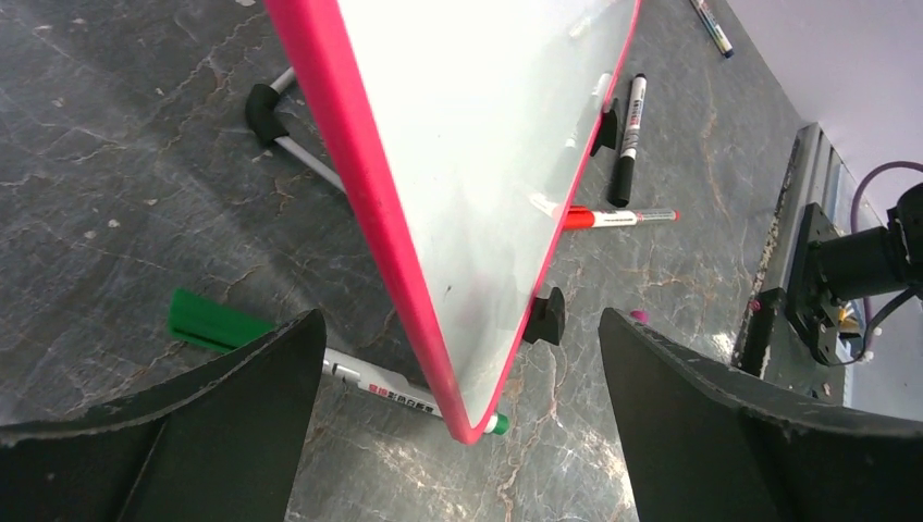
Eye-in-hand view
1. In this wrist-cam shot, is the green-capped marker seen at x=381, y=383 right of the fingers? Yes or no?
no
